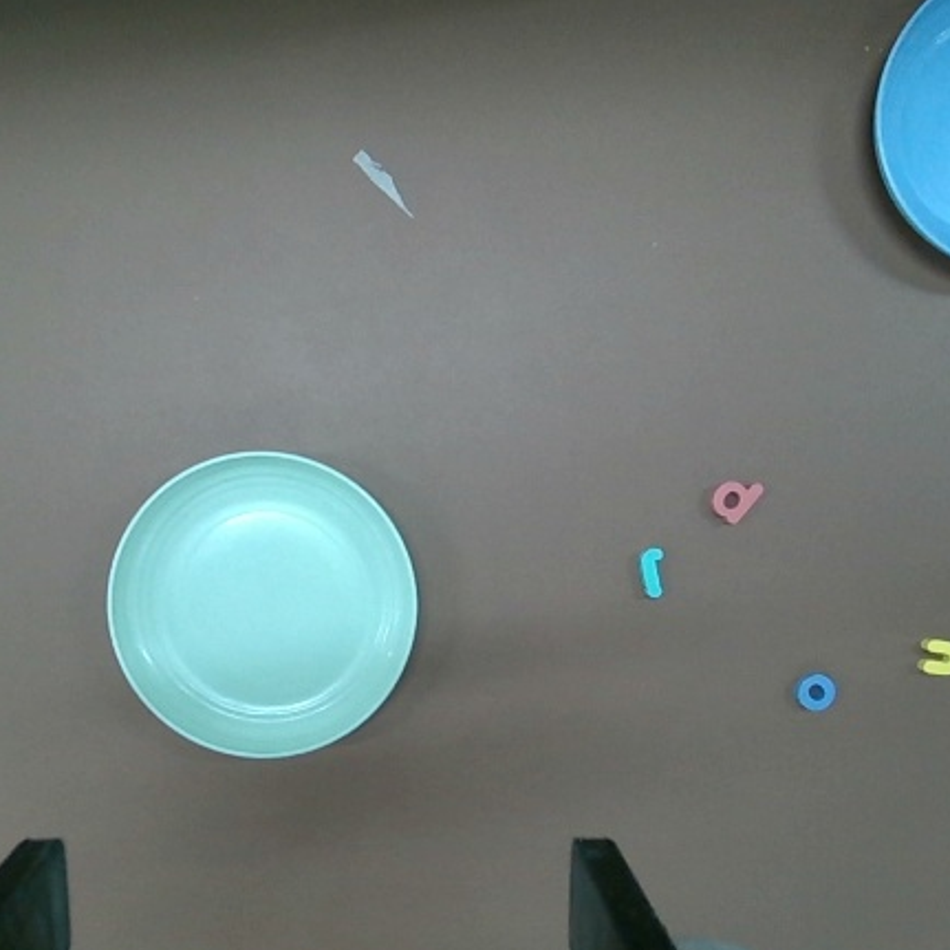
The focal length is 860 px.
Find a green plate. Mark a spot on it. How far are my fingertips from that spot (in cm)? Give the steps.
Where the fingertips would meet: at (321, 857), depth ≈ 16.4 cm
Green plate: at (263, 605), depth ≈ 56.3 cm
Forward = object depth - fingertip depth = 56.3 - 16.4 = 39.9 cm
Right of the fingertips ≈ -6.3 cm
Down from the fingertips ≈ -1.6 cm
Total distance = √(forward² + right² + down²) = √(39.9² + (-6.3)² + (-1.6)²) = 40.4 cm
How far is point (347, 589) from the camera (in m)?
0.562
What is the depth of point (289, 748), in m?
0.550
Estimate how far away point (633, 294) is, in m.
0.561
